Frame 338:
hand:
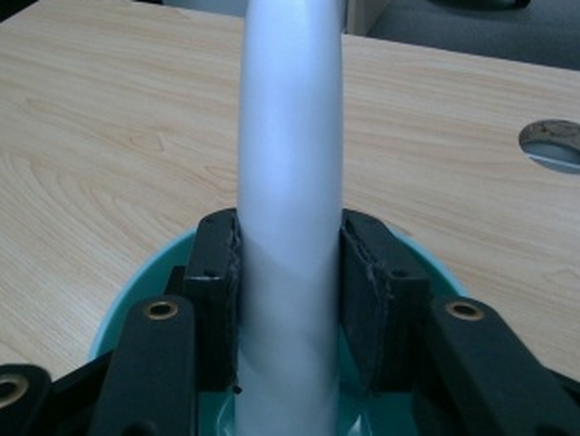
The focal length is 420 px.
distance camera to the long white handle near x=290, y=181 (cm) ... 8.9
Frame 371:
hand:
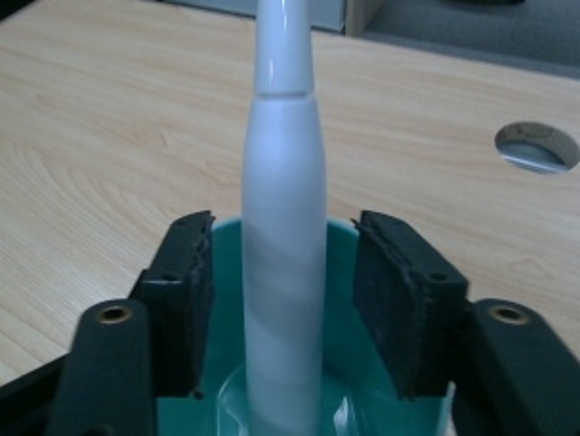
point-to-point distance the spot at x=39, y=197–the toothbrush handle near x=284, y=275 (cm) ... 24.4
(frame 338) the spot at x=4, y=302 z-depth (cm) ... 20.8
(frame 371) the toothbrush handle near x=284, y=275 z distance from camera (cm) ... 10.4
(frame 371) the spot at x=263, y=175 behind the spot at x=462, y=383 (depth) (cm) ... 3.0
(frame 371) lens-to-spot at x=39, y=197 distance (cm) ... 27.3
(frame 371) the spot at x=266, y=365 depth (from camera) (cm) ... 12.0
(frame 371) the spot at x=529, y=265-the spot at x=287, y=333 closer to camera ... spot at x=287, y=333
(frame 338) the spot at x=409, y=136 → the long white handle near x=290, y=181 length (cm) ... 20.6
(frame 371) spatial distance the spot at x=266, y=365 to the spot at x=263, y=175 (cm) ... 5.6
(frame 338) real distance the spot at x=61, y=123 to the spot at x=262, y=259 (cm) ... 28.8
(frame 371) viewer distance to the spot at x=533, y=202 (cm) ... 25.8
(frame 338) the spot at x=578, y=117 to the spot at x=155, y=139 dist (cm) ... 27.8
